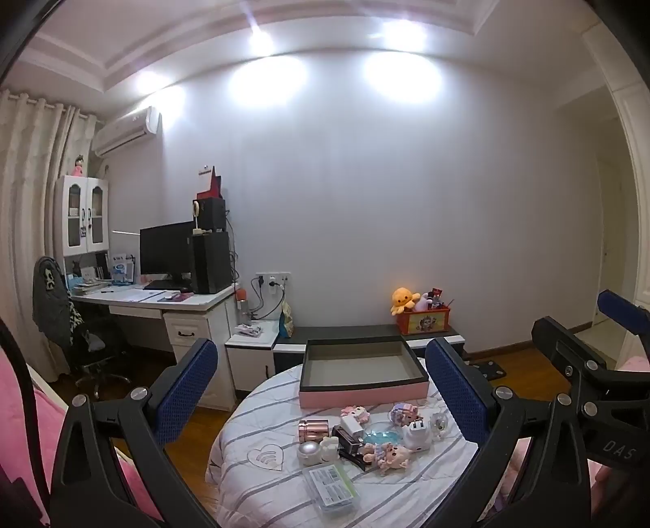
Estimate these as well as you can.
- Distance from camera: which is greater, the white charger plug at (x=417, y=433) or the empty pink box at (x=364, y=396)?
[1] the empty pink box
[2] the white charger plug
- 1
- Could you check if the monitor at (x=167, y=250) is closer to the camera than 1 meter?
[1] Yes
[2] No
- 2
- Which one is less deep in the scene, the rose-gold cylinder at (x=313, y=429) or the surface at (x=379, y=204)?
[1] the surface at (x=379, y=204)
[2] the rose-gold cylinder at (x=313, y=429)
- 2
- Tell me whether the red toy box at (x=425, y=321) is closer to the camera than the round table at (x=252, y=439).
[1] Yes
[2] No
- 2
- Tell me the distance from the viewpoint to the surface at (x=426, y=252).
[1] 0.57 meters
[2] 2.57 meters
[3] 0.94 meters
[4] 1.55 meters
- 4
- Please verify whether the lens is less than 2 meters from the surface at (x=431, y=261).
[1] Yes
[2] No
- 1
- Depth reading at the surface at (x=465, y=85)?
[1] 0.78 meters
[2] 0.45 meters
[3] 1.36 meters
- 3
